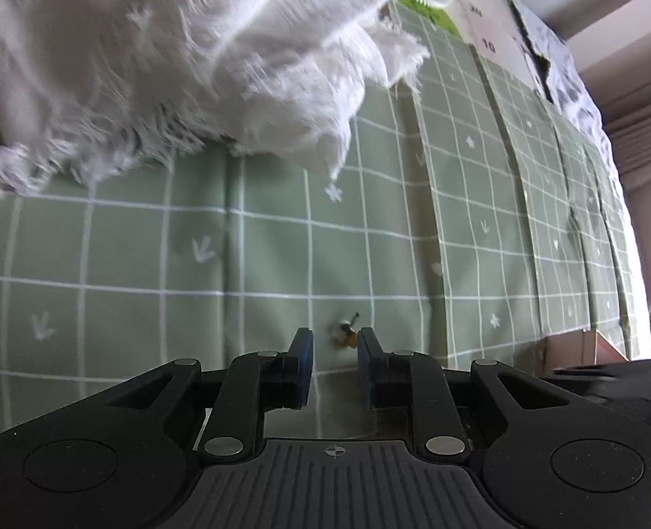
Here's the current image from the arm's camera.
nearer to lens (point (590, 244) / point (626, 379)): point (626, 379)
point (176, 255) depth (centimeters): 20.4
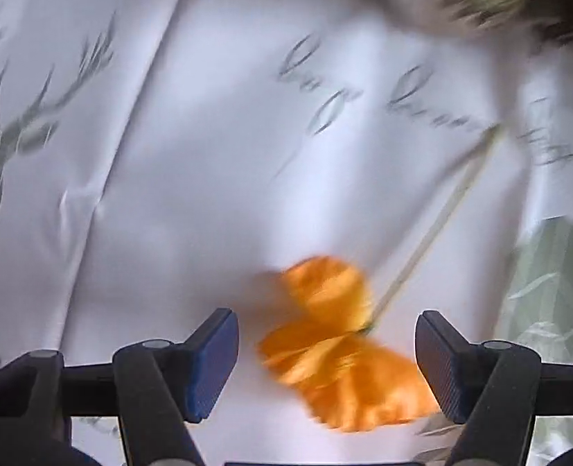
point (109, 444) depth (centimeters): 21.9
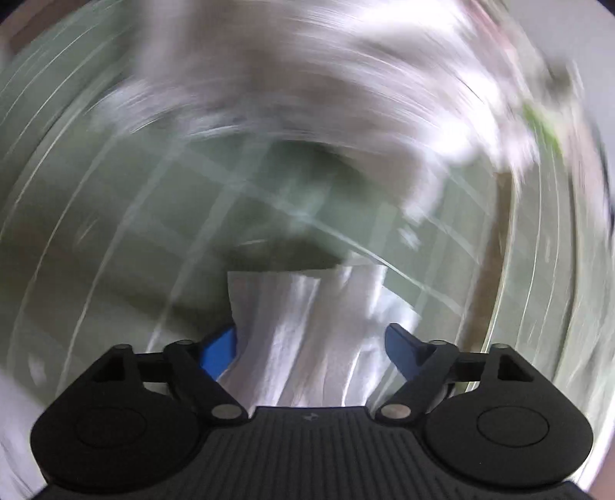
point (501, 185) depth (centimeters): 22.0
